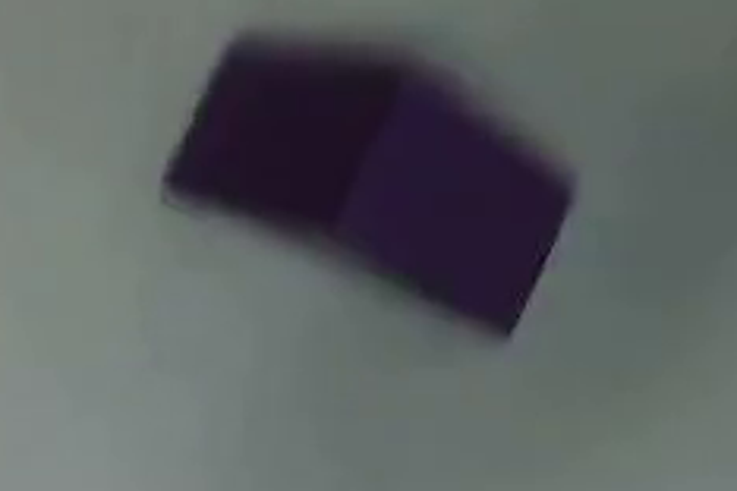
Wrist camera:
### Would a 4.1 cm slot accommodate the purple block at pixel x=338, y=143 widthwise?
Yes.

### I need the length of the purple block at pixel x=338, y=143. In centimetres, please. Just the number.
5.9

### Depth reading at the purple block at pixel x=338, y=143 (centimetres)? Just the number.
27.9

